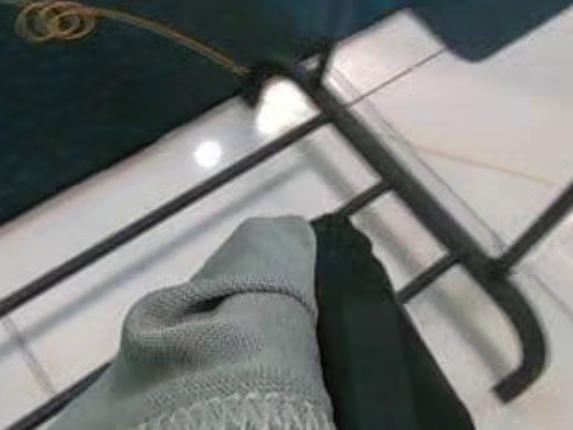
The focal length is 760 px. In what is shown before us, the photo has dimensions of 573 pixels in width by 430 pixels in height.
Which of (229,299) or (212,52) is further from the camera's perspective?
(212,52)

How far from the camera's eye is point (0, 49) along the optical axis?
918 mm

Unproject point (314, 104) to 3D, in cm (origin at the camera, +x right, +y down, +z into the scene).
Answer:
(3.3, -12.8, 85.6)

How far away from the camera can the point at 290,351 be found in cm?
7.6

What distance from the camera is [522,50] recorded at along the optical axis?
44.14 inches

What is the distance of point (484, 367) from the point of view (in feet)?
2.86

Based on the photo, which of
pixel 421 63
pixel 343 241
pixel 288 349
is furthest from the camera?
pixel 421 63

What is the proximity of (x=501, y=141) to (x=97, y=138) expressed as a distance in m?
0.54

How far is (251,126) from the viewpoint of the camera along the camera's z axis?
95.1cm

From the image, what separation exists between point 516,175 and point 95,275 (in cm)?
56.3

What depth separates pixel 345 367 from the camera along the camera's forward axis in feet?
0.24

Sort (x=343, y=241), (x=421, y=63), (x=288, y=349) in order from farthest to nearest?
(x=421, y=63) → (x=343, y=241) → (x=288, y=349)

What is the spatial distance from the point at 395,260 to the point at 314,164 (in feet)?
0.51

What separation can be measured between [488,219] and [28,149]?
576 mm

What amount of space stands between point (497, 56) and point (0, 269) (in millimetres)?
754

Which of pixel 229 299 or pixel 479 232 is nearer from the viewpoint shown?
pixel 229 299

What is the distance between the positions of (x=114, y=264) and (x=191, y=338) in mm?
777

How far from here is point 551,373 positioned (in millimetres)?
890

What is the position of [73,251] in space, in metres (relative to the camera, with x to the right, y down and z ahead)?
(-0.237, 0.040, 0.828)

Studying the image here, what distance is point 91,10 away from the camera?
38.31 inches

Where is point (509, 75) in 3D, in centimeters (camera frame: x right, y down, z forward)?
(32.5, -20.6, 109.4)

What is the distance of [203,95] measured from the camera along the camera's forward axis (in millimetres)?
949

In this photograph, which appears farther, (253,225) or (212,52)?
(212,52)
